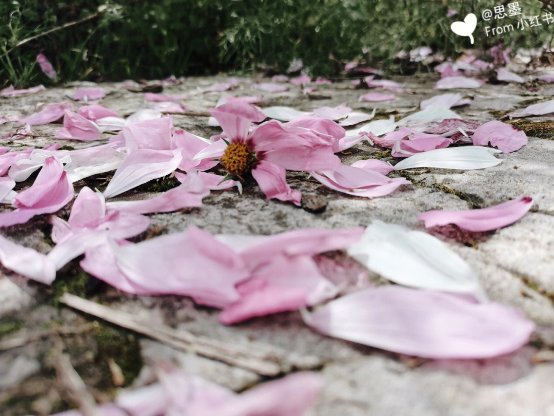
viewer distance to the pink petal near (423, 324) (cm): 10.7
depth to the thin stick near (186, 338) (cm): 10.7
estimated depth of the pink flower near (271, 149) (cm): 17.0
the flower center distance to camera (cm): 16.9
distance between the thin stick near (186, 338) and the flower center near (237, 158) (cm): 7.2
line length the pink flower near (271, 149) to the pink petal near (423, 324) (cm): 7.8
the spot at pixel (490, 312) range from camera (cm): 10.8
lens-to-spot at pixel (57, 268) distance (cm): 12.6
